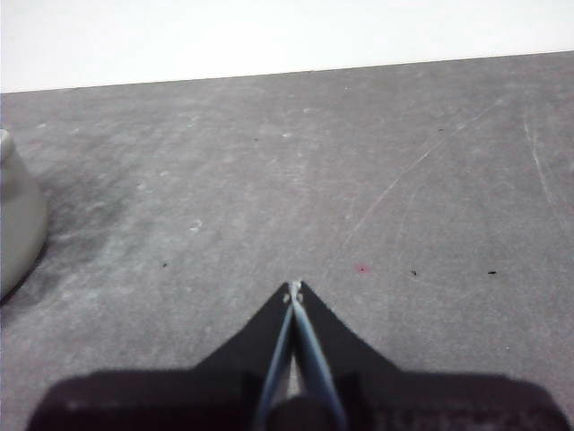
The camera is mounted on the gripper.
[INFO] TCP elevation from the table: 11.3 centimetres
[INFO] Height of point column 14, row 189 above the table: 7.7 centimetres
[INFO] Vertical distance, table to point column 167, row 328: 0.0 centimetres
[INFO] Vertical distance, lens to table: 21.1 centimetres
